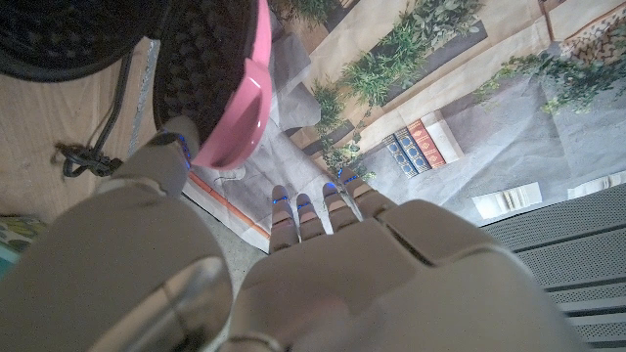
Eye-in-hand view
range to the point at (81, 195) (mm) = 361
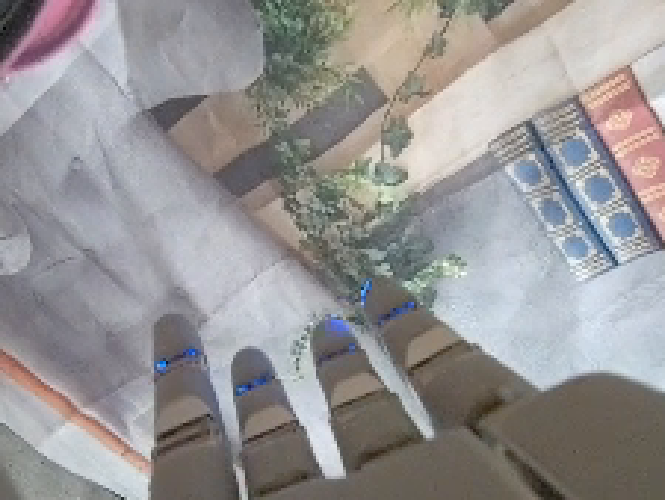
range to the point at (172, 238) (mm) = 636
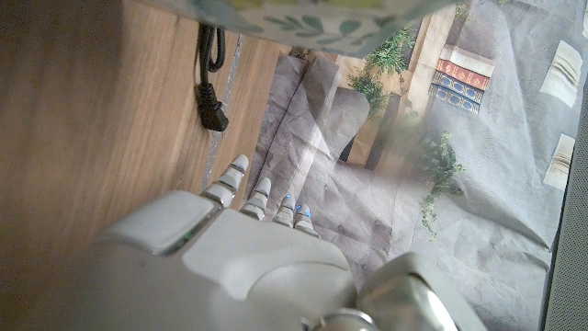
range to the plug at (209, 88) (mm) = 201
